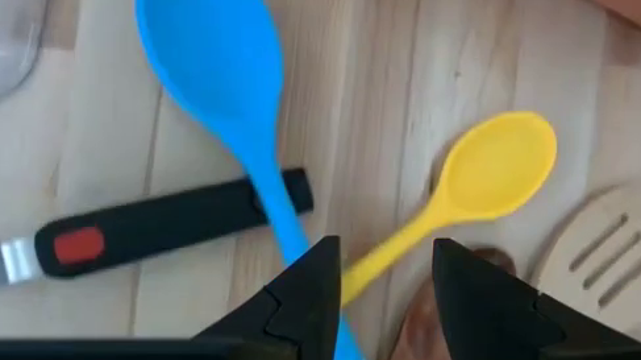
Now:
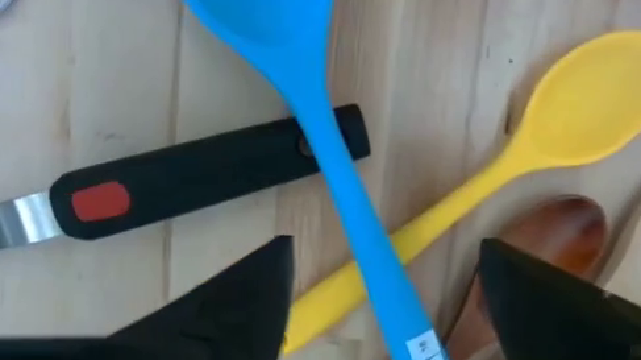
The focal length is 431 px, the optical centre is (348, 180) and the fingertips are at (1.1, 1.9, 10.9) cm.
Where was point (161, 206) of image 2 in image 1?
[131, 249]
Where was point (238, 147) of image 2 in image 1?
[201, 200]
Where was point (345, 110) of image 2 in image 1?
[292, 171]
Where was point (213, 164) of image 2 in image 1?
[179, 214]
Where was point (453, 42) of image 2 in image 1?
[384, 119]
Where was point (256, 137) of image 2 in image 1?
[216, 192]
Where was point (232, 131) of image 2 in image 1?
[197, 188]
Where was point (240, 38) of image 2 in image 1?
[204, 111]
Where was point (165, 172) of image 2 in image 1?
[137, 219]
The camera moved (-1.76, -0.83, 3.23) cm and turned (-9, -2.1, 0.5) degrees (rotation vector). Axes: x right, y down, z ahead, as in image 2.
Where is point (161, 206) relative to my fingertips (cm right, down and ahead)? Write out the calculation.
Match in image 1: (131, 249)
Lens distortion: small
With the camera's turn undone = (131, 249) rotated by (9, 2.1, -0.5) degrees = (153, 182)
Disparity in y = 182 - 206 = -24 px
Pixels from centre = 182 - 180 = 2 px
Depth = (focal length * move down - pixels from centre * move ahead) / disparity = (431 * (-0.83) - 2 * 3.23) / (-24) = (-357.73 - 6.46) / (-24) = -364.19 / (-24) = 15.2 cm
Right of the camera = (x - centre x) * depth / focal length = (161 - 348) * 15.2 / 431 = -6.6 cm
Down from the camera = (y - centre y) * depth / focal length = (206 - 180) * 15.2 / 431 = 0.9 cm
From the fingertips = (right, down, depth) - fingertips = (-6.6, 0.9, 15.2) - (1.1, 1.9, 10.9) = (-7.7, -1.0, 4.3) cm
Between the fingers? no
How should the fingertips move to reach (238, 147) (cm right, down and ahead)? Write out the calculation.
Match in image 1: (201, 200)
Lens distortion: small
With the camera's turn undone = (201, 200) rotated by (9, 2.1, -0.5) degrees = (218, 133)
Disparity in x = 218 - 238 = -20 px
Pixels from centre = 218 - 348 = -130 px
Depth = (focal length * move right - pixels from centre * move ahead) / disparity = (431 * (-1.76) - (-130) * 3.23) / (-20) = (-758.56 - (-419.9)) / (-20) = -338.66 / (-20) = 16.9 cm
Right of the camera = (x - centre x) * depth / focal length = (238 - 348) * 16.9 / 431 = -4.3 cm
Down from the camera = (y - centre y) * depth / focal length = (147 - 180) * 16.9 / 431 = -1.3 cm
From the fingertips = (right, down, depth) - fingertips = (-4.3, -1.3, 16.9) - (1.1, 1.9, 10.9) = (-5.4, -3.2, 6.0) cm
Between the fingers? no
